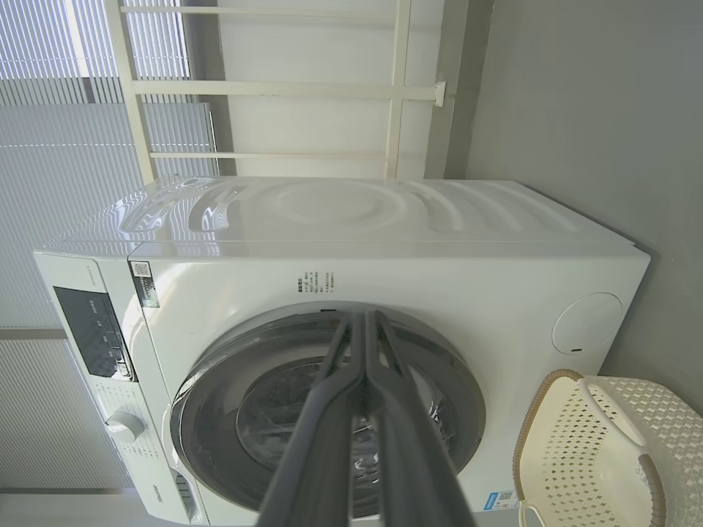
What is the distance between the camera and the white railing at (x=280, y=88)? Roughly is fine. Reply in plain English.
Its depth is about 107 cm.
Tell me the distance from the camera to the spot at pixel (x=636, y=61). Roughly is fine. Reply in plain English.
That's 50 cm.
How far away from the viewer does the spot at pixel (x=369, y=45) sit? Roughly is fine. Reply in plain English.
Around 107 cm.
